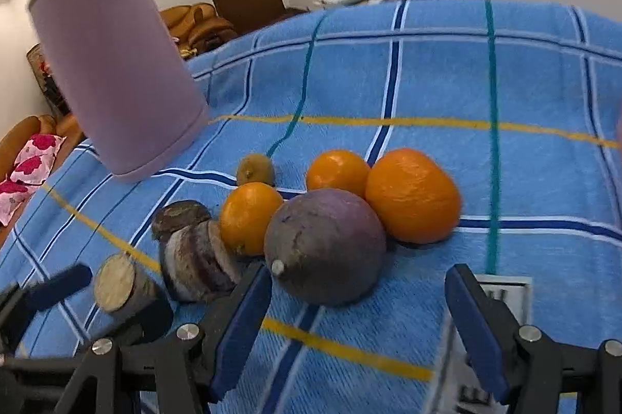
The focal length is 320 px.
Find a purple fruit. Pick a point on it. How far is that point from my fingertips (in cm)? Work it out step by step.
Where the fingertips would meet: at (359, 274), depth ≈ 12.9 cm
Purple fruit: at (325, 237), depth ≈ 11.4 cm
Forward = object depth - fingertip depth = 11.4 - 12.9 = -1.5 cm
Right of the fingertips ≈ -1.2 cm
Down from the fingertips ≈ -1.8 cm
Total distance = √(forward² + right² + down²) = √((-1.5)² + (-1.2)² + (-1.8)²) = 2.6 cm
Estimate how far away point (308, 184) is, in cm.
16.7
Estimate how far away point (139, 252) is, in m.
0.185
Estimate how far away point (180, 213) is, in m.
0.174
